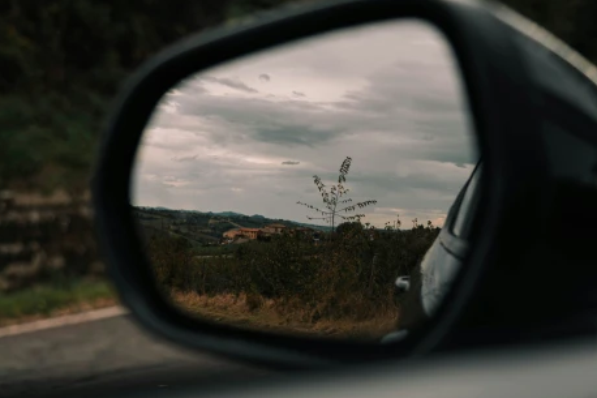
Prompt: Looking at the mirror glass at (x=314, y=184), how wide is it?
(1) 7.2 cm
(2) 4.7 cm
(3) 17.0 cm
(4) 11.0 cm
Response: (3)

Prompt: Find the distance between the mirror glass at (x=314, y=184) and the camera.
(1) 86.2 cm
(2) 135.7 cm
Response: (1)

